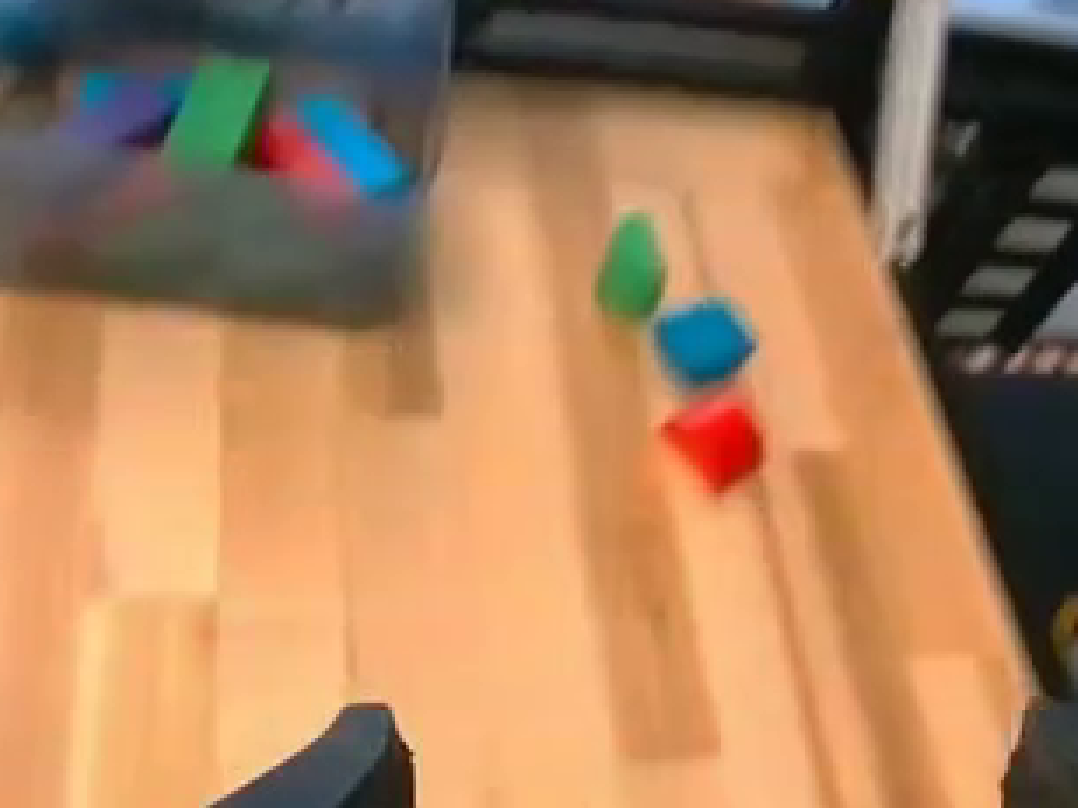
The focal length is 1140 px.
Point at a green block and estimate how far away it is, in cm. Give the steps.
Location: (635, 271)
Endpoints: (622, 317), (647, 219)
Apparent size = √((647 - 622)² + (317 - 219)²) = 101 px
Physical size ≈ 4.4 cm
Distance from the camera = focal length · physical size / apparent size = 1140 · 4.4 / 101 = 49.7 cm
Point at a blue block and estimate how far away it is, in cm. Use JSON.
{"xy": [705, 341], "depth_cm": 48.9}
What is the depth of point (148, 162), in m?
0.392
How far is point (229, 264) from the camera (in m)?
0.439
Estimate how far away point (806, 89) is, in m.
0.615
